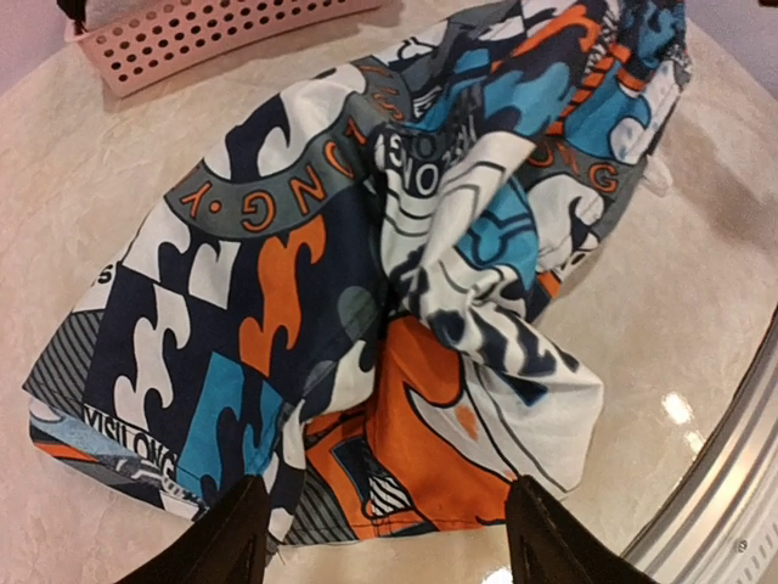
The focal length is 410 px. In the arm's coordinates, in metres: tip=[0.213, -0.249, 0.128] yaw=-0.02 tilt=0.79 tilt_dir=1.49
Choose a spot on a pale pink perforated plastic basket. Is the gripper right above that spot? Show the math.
Pale pink perforated plastic basket: at (158, 41)
Spot straight below the gripper: (373, 466)
Offset right in the image ≈ -0.185 m
Offset up in the image ≈ 0.296 m
Image right, in the arm's axes = (cos(yaw), sin(yaw)) = (cos(-0.02), sin(-0.02)) = (1.000, -0.020)
Image up, in the arm's axes = (-sin(yaw), cos(yaw)) = (0.020, 1.000)
Move = offset right · image right + offset up · image up = -0.185 · (1.000, -0.020) + 0.296 · (0.020, 1.000) = (-0.179, 0.300) m
New position = tip + move = (0.213, -0.249) + (-0.179, 0.300) = (0.034, 0.051) m
Distance to move = √((-0.179)² + 0.300²) = 0.349 m
Lined up (within 0.02 m)? 0.349 ≥ 0.02, so no
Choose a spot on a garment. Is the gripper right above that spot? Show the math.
Garment: at (360, 303)
Spot straight below the gripper: (373, 466)
Offset right in the image ≈ -0.007 m
Offset up in the image ≈ 0.069 m
Image right, in the arm's axes = (cos(yaw), sin(yaw)) = (cos(-0.02), sin(-0.02)) = (1.000, -0.020)
Image up, in the arm's axes = (-sin(yaw), cos(yaw)) = (0.020, 1.000)
Move = offset right · image right + offset up · image up = -0.007 · (1.000, -0.020) + 0.069 · (0.020, 1.000) = (-0.006, 0.069) m
New position = tip + move = (0.213, -0.249) + (-0.006, 0.069) = (0.207, -0.180) m
Distance to move = √((-0.006)² + 0.069²) = 0.069 m
Lined up (within 0.02 m)? 0.069 ≥ 0.02, so no
